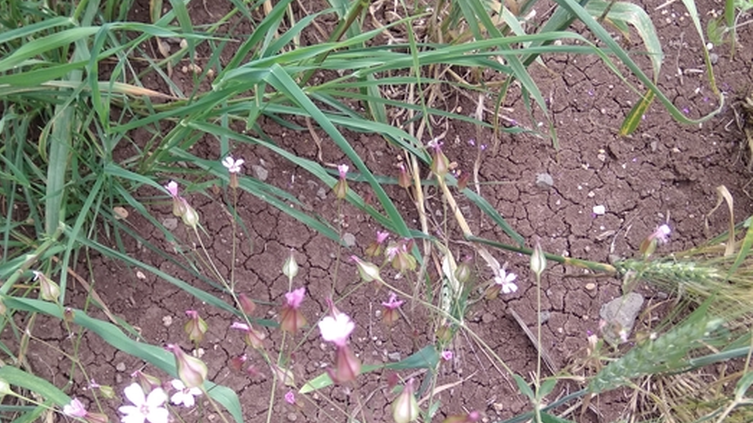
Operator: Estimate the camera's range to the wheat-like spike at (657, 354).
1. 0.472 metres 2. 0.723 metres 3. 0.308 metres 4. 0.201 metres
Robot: 1.
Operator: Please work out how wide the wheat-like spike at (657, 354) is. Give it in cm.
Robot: 1.7 centimetres
